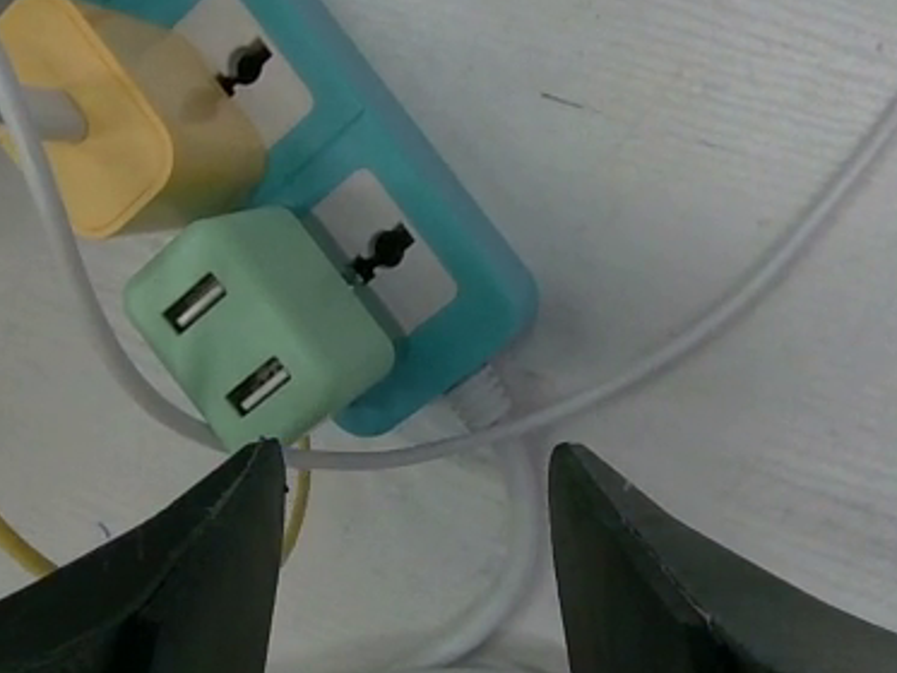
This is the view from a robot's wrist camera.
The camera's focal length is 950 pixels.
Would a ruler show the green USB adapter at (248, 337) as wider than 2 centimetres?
yes
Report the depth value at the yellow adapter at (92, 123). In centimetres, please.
Somewhere near 16.3 centimetres.
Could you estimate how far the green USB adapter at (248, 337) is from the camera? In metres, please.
Maybe 0.160 metres.
